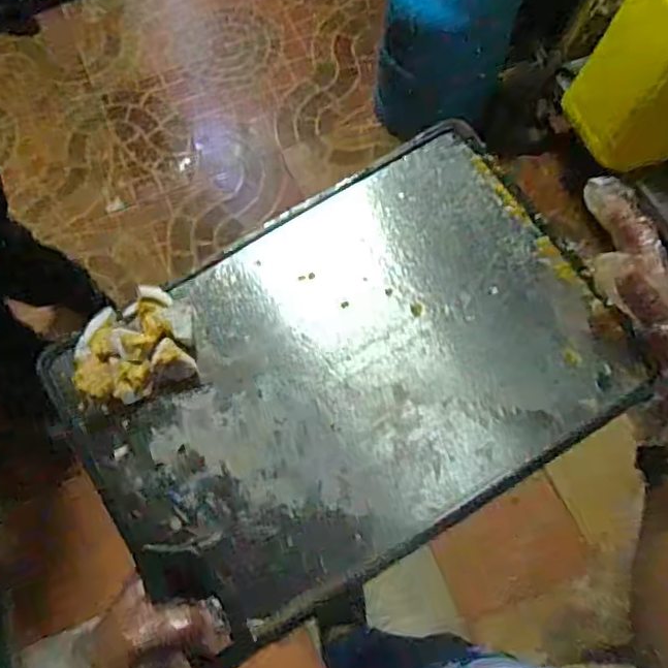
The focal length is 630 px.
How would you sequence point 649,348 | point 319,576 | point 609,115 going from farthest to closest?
point 609,115
point 649,348
point 319,576

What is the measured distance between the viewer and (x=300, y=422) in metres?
0.412

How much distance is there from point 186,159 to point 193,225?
21.2 cm

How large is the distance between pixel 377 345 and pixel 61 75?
1.645 metres

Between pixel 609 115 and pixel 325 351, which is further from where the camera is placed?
pixel 609 115

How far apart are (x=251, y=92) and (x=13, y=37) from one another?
28.26 inches

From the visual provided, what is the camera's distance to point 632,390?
427 millimetres

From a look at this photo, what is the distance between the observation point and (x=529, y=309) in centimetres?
45.6

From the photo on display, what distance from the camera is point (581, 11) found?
1.357m

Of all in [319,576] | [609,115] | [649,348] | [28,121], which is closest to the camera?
[319,576]

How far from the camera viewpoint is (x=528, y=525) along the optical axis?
2.636ft

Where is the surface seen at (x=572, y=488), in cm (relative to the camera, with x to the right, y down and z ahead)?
(27.9, 18.5, 78.3)

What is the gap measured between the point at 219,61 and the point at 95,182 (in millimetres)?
497

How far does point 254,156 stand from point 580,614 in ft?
4.193

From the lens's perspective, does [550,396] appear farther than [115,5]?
No

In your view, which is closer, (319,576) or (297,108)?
(319,576)

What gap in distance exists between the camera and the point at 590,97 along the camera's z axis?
136.6cm

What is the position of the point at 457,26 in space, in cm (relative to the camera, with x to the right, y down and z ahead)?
(25.3, -64.3, 138.5)

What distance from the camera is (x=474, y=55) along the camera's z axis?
4.626 feet

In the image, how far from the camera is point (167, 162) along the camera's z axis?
162.2cm

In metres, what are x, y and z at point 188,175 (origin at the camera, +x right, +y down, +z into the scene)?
(-0.380, -0.410, 1.619)

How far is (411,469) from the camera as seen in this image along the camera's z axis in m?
0.406

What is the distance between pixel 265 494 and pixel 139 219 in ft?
4.215
